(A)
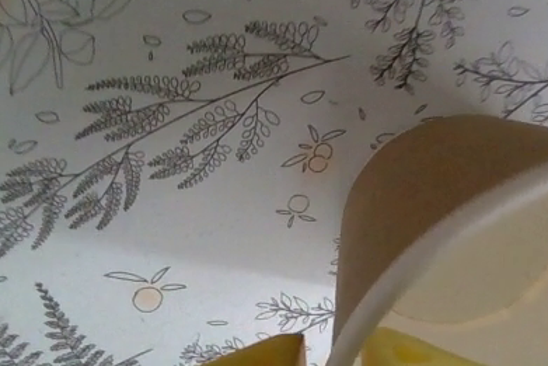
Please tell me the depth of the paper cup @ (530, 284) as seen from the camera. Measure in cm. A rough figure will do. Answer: About 16 centimetres.
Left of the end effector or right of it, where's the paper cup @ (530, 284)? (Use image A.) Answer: Right.
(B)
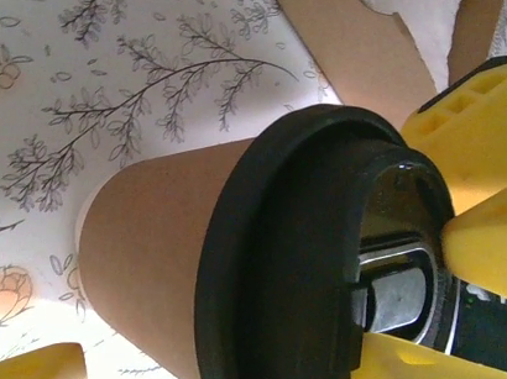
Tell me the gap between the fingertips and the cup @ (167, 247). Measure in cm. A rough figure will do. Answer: About 3 centimetres.
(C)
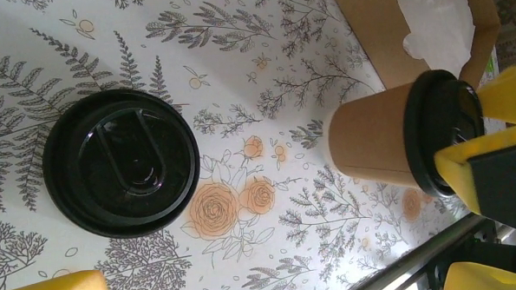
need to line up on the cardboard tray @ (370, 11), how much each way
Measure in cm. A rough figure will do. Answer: 10 centimetres right, 6 centimetres up.
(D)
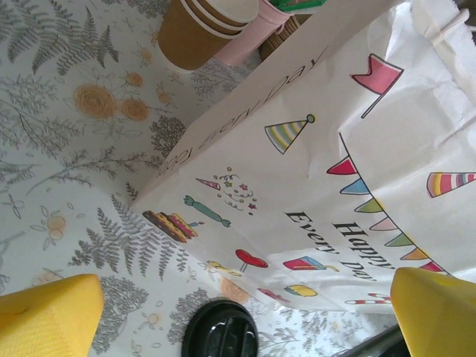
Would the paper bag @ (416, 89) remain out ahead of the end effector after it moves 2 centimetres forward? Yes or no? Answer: Yes.
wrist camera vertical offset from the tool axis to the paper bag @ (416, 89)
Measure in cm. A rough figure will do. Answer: 5 centimetres up.
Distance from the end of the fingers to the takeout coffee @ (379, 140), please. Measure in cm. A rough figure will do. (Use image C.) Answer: About 17 centimetres.
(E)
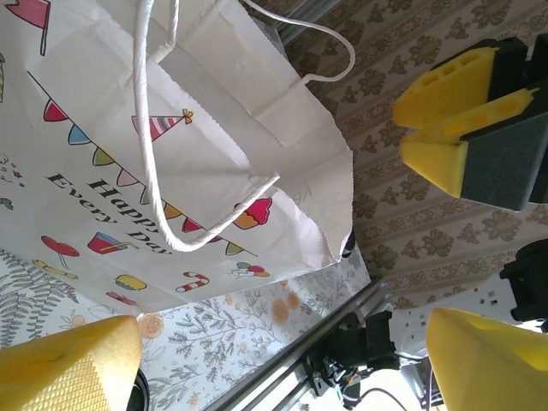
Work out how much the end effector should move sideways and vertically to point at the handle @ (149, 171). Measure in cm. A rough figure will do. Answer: 3 centimetres left, 4 centimetres up.
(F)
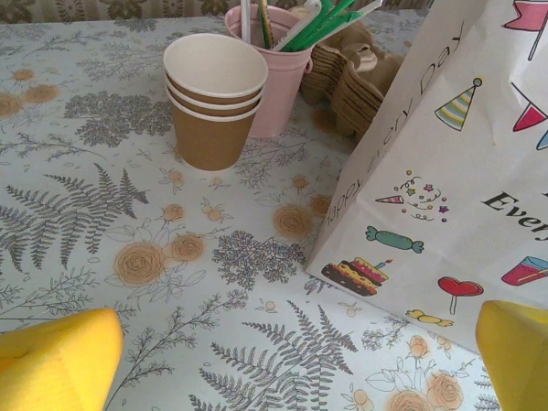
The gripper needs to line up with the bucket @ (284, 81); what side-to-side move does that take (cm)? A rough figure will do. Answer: 1 centimetre left.
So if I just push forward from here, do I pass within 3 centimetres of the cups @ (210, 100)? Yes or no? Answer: No.
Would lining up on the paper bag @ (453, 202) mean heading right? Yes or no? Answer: Yes.
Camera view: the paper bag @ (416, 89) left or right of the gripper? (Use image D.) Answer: Right.
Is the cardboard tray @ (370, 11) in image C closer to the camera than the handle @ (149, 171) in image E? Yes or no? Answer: No.
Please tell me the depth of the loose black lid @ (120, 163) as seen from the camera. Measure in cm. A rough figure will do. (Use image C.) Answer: About 19 centimetres.
